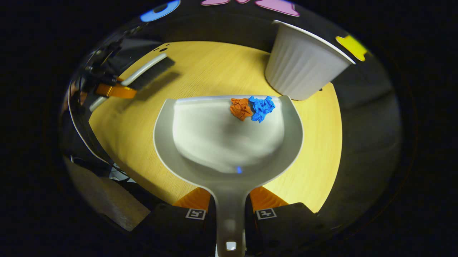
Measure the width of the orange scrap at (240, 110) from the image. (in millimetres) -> 31
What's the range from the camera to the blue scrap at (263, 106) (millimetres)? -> 177
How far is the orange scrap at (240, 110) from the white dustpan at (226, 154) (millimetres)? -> 81
